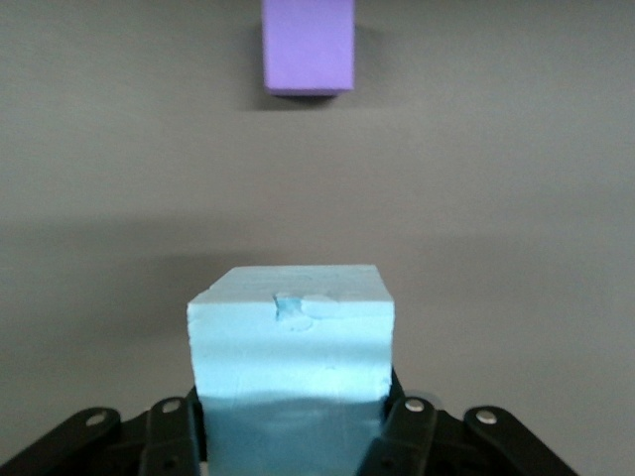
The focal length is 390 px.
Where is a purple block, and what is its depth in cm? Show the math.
Pixel: (308, 34)
Edges: (264, 47), (353, 47)
Span in pixels = 353 − 264 = 89 px
True span ≈ 6.2 cm
Distance = focal length × true span / span in pixels = 390 × 6.2 / 89 = 27.2 cm
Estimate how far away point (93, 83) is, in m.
0.311
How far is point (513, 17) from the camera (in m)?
0.336
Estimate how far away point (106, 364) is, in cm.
37.6
